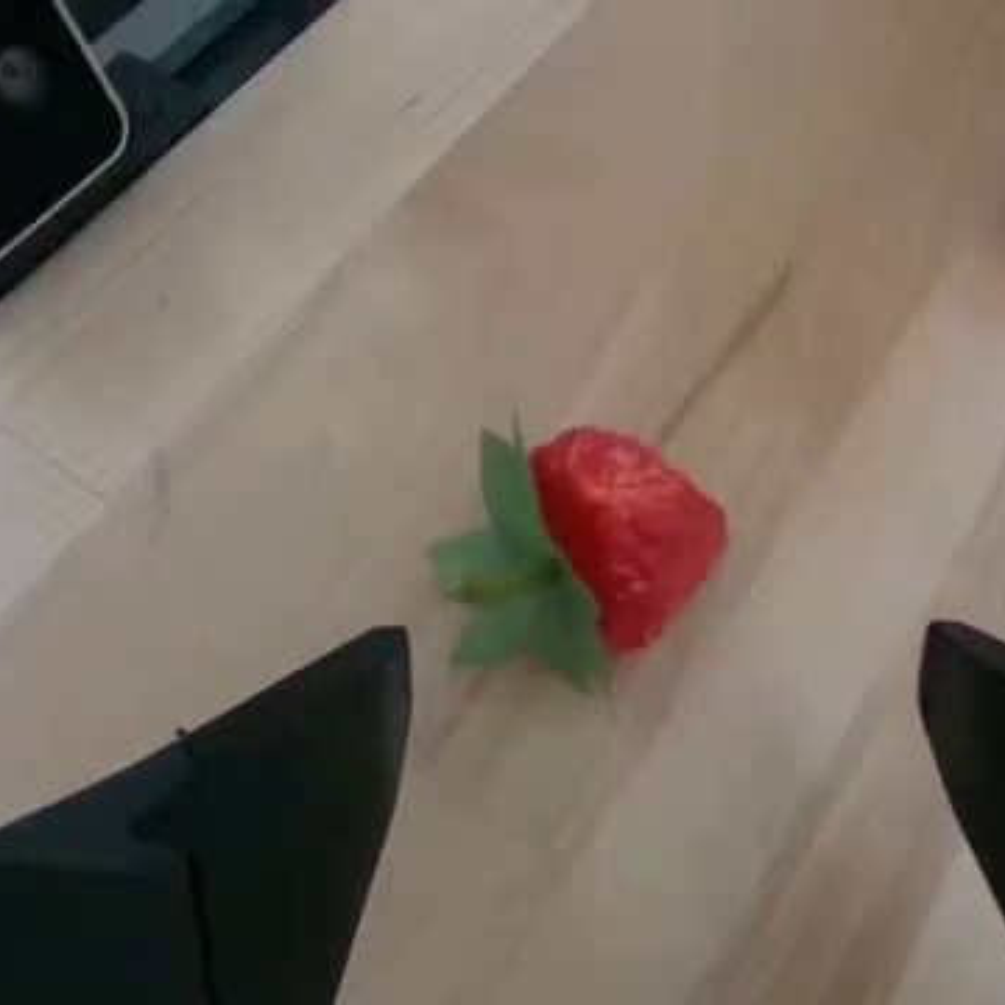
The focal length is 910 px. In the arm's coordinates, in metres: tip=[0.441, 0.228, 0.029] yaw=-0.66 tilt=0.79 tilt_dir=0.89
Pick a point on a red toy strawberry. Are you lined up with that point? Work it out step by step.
Red toy strawberry: at (623, 531)
Where the gripper would land if it went straight down: (640, 712)
Gap right in the image ~ -0.004 m
Gap up in the image ~ 0.018 m
Image right, in the arm's axes = (cos(yaw), sin(yaw)) = (cos(-0.66), sin(-0.66)) = (0.790, -0.613)
Image up, in the arm's axes = (-sin(yaw), cos(yaw)) = (0.613, 0.790)
Move = gap right * image right + gap up * image up = -0.004 * (0.790, -0.613) + 0.018 * (0.613, 0.790) = (0.008, 0.017) m
New position = tip + move = (0.441, 0.228) + (0.008, 0.017) = (0.449, 0.245) m
Length of the move = sqrt(0.008**2 + 0.017**2) = 0.019 m
Lined up (within 0.02 m)? 0.019 < 0.02, so yes
